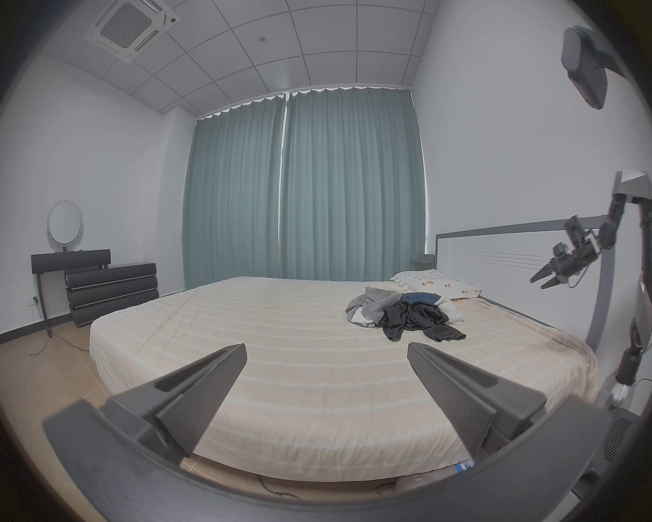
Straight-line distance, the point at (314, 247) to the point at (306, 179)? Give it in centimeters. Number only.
80.1

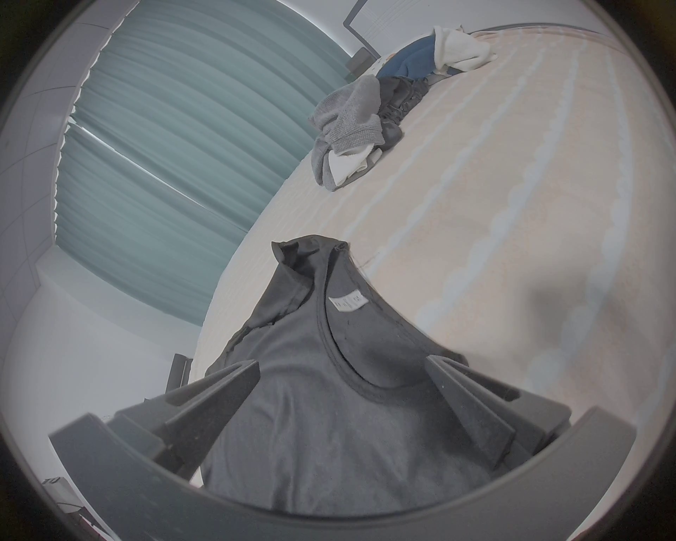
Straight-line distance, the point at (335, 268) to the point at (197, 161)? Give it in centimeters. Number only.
163.8

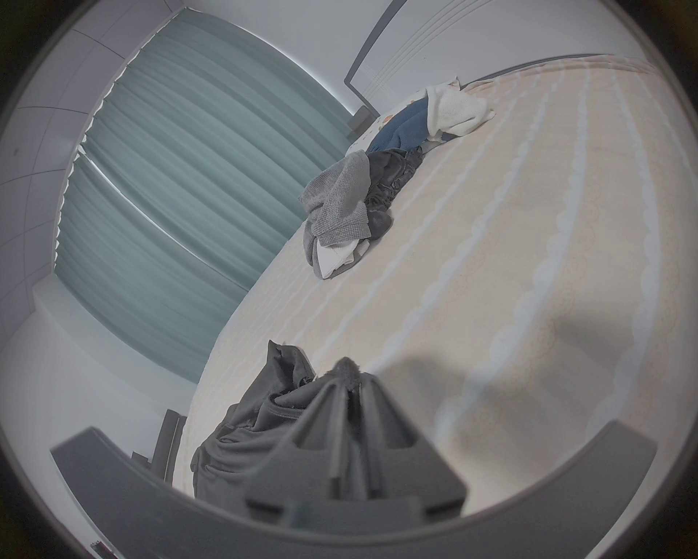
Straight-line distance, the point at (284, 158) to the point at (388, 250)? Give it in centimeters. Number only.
142.1

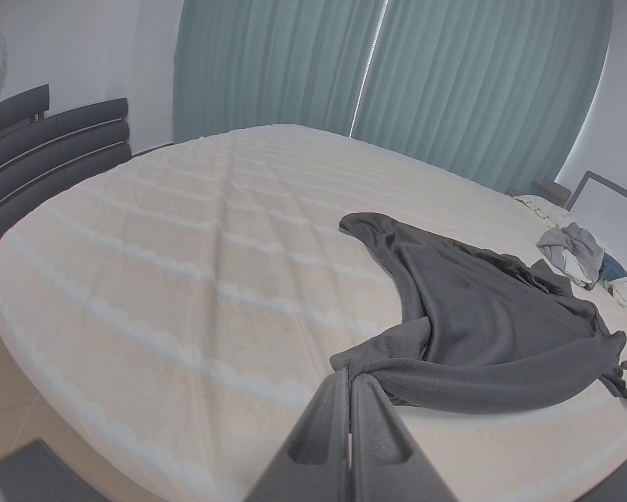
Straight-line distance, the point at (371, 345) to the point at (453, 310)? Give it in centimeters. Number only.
12.0

